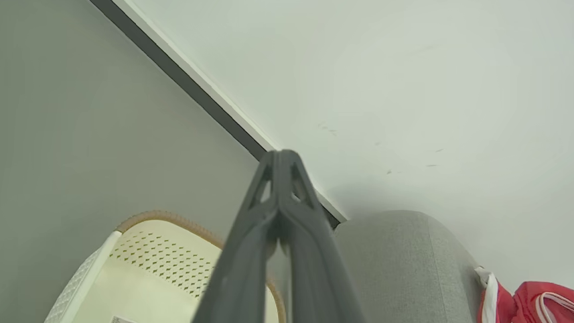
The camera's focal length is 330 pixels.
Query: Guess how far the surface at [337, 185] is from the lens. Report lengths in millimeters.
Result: Approximately 851 millimeters.
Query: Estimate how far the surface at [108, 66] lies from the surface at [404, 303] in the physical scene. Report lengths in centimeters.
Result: About 69.1 centimeters.
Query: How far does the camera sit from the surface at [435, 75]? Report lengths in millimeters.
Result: That's 629 millimeters.
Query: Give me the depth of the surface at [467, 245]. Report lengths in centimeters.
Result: The surface at [467, 245] sits about 94.0 centimeters away.
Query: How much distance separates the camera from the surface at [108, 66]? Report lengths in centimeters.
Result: Its depth is about 59.6 centimeters.
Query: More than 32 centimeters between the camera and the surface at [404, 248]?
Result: Yes.
